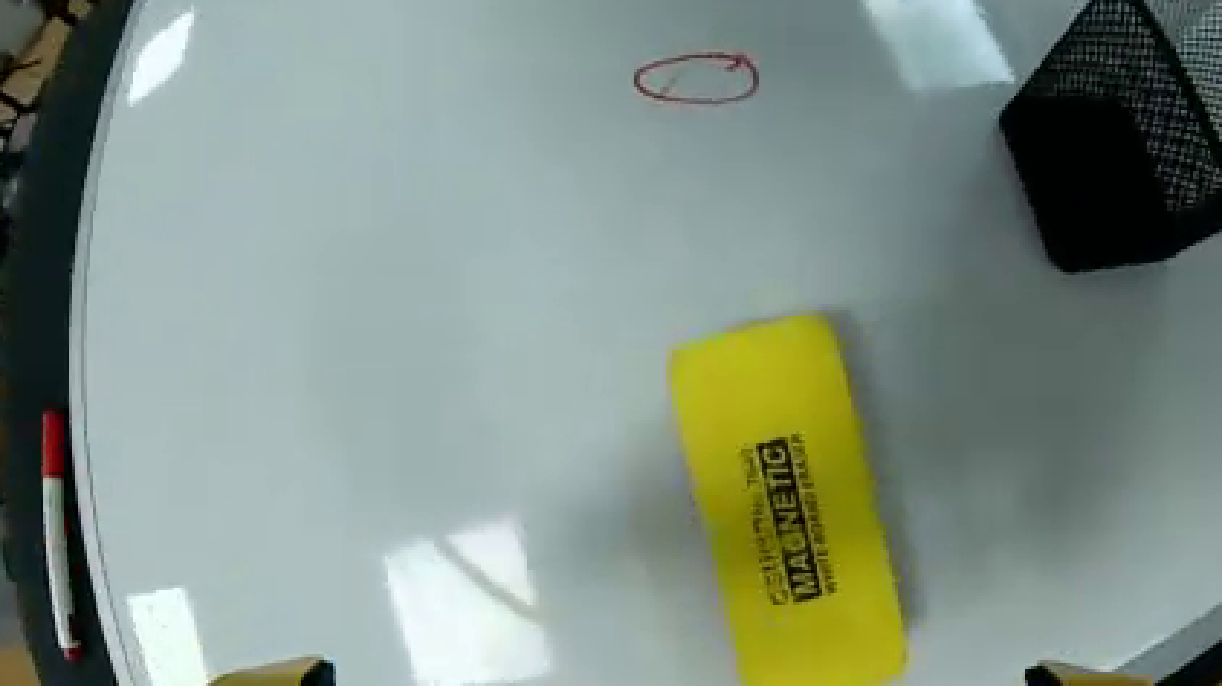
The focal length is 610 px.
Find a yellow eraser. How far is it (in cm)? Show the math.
Pixel: (771, 441)
Edge pixels: (710, 534), (873, 493)
Apparent span = √((873 - 710)² + (534 - 493)²) = 168 px
True span ≈ 4.7 cm
Depth = focal length × true span / apparent span = 610 × 4.7 / 168 = 17.1 cm
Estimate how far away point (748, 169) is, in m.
0.200
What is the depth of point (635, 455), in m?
0.193
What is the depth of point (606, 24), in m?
0.209
